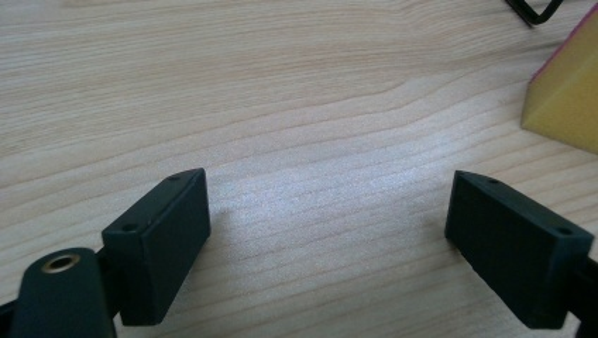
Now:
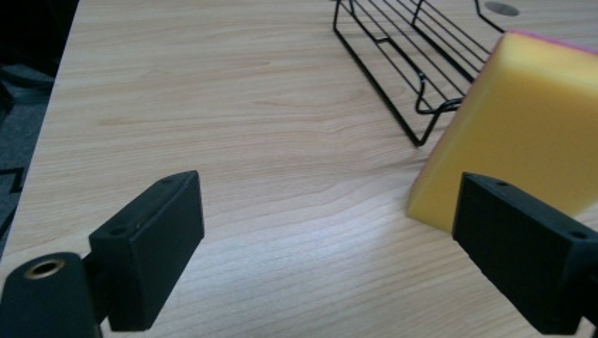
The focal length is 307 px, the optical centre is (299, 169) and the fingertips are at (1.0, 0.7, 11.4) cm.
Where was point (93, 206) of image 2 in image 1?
[50, 115]
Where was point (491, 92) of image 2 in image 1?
out of view
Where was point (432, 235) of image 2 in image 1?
[568, 158]
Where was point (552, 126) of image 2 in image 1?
out of view
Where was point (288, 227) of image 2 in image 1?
[335, 144]
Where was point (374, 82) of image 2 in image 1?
out of view
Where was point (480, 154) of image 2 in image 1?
out of view
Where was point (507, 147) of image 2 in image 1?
out of view
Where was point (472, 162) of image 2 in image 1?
out of view
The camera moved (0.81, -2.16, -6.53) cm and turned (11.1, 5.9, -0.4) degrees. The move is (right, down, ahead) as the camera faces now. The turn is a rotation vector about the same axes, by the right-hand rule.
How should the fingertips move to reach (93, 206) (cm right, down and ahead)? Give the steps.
Same point in image 1: (50, 115)
Lens distortion: small
Without the rotation = (50, 115) rotated by (-11.1, -5.9, 0.4) degrees = (-2, 171)
Parallax in x = -2 − 93 = -95 px
Pixels from centre = -2 − 299 = -301 px
Depth = (focal length × move right − pixels from centre × move ahead) / parallax = (307 × 0.81 − (-301) × (-6.53)) / (-95) = (248.67 − 1965.53) / (-95) = -1716.86 / (-95) = 18.1 cm
Right of the camera = (x − centre x) × depth / focal length = (93 − 299) × 18.1 / 307 = -12.1 cm
Down from the camera = (y − centre y) × depth / focal length = (206 − 169) × 18.1 / 307 = 2.2 cm
From the fingertips = (right, down, depth) − fingertips = (-12.1, 2.2, 18.1) − (1.0, 0.7, 11.4) = (-13.1, 1.5, 6.7) cm
Between the fingers? no
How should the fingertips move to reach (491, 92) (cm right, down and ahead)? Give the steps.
Same point in image 1: out of view, so can't triangulate
Depth by eye ≈ 12.5 cm
Right of the camera = (x − centre x) × depth / focal length = (491 − 299) × 12.5 / 307 = 7.8 cm
Down from the camera = (y − centre y) × depth / focal length = (92 − 169) × 12.5 / 307 = -3.1 cm
From the fingertips = (right, down, depth) − fingertips = (7.8, -3.1, 12.5) − (1.0, 0.7, 11.4) = (6.8, -3.8, 1.1) cm
Between the fingers? no
